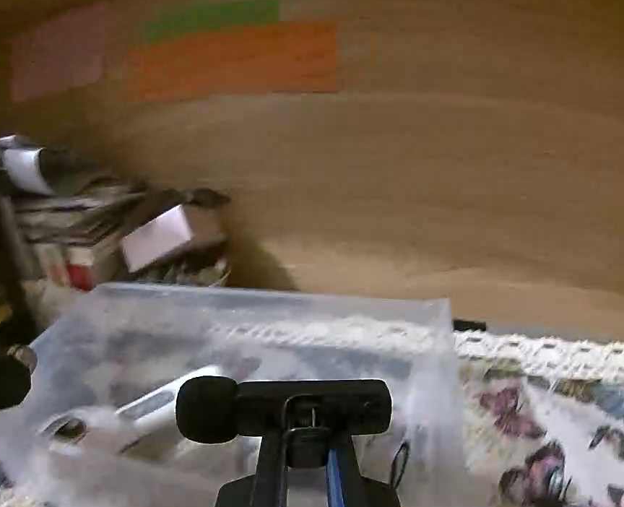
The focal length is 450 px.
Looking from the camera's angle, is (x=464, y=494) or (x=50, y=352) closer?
(x=464, y=494)

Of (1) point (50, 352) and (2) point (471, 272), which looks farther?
(2) point (471, 272)

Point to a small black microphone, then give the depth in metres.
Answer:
[241, 409], 0.125 metres

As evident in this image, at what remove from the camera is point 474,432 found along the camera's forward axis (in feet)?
0.843

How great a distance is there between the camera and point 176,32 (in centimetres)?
37.3

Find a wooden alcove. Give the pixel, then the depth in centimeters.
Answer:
(458, 185), 37.1 centimeters

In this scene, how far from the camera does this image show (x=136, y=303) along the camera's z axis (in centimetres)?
33.3

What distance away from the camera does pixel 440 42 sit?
1.082 ft

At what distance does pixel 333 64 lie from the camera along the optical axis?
35.9cm

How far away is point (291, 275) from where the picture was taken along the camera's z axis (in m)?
0.442

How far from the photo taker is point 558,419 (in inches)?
10.20

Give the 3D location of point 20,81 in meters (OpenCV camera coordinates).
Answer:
(-0.339, -0.225, 0.423)

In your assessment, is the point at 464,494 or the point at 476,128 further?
the point at 476,128

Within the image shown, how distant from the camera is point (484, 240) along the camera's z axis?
0.382 m

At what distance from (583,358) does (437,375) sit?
128 mm

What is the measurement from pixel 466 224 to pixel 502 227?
33mm

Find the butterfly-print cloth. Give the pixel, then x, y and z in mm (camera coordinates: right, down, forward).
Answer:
(602, 495), at (177, 134, 194)

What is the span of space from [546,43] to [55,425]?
1.478 feet

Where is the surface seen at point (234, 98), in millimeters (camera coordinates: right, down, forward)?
(-69, -144, 389)

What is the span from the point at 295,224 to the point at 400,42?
19.4 cm
